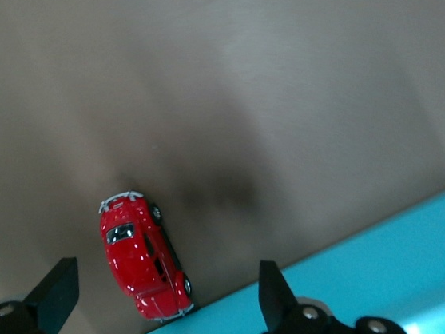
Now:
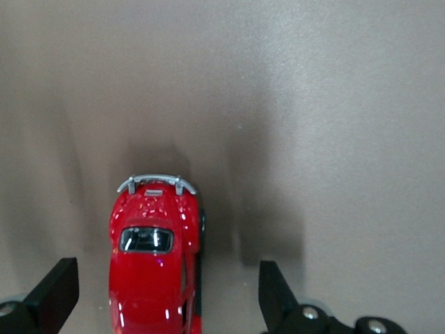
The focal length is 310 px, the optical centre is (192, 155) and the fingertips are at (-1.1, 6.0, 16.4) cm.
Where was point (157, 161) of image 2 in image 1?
[116, 184]
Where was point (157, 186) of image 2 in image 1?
[119, 201]
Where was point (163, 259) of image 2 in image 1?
[133, 241]
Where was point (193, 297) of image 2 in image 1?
[163, 255]
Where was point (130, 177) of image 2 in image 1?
[103, 201]
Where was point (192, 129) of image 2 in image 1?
[128, 159]
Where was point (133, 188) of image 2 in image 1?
[107, 207]
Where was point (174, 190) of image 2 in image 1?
[129, 199]
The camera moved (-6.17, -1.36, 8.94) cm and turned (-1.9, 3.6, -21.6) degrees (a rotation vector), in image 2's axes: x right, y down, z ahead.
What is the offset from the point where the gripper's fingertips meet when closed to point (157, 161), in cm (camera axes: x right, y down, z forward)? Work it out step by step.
In image 1: (116, 184)
Lens distortion: small
Corrected for the turn = (116, 184) rotated by (1.9, -3.6, 21.6) degrees = (92, 140)
Disparity in x = 92 − 157 = -65 px
Pixels from centre = 92 − 192 = -100 px
Depth = (focal length × move right − pixels from centre × move ahead) / disparity = (310 × (-6.17) − (-100) × 8.94) / (-65) = (-1912.7 − (-894)) / (-65) = -1018.7 / (-65) = 15.7 cm
Right of the camera = (x − centre x) × depth / focal length = (157 − 192) × 15.7 / 310 = -1.8 cm
Down from the camera = (y − centre y) × depth / focal length = (161 − 155) × 15.7 / 310 = 0.3 cm
Offset = (right, down, depth) − fingertips = (-1.8, 0.3, 15.7) − (-1.1, 6.0, 16.4) = (-0.7, -5.7, -0.7) cm
Between the fingers? no
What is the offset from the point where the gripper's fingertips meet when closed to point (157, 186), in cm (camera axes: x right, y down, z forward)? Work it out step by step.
In image 1: (119, 201)
Lens distortion: small
Corrected for the turn = (119, 201) rotated by (1.9, -3.6, 21.6) degrees = (89, 157)
Disparity in x = 89 − 157 = -68 px
Pixels from centre = 89 − 192 = -103 px
Depth = (focal length × move right − pixels from centre × move ahead) / disparity = (310 × (-6.17) − (-103) × 8.94) / (-68) = (-1912.7 − (-920.82)) / (-68) = -991.88 / (-68) = 14.6 cm
Right of the camera = (x − centre x) × depth / focal length = (157 − 192) × 14.6 / 310 = -1.6 cm
Down from the camera = (y − centre y) × depth / focal length = (186 − 155) × 14.6 / 310 = 1.5 cm
Offset = (right, down, depth) − fingertips = (-1.6, 1.5, 14.6) − (-1.1, 6.0, 16.4) = (-0.5, -4.5, -1.8) cm
Between the fingers? no
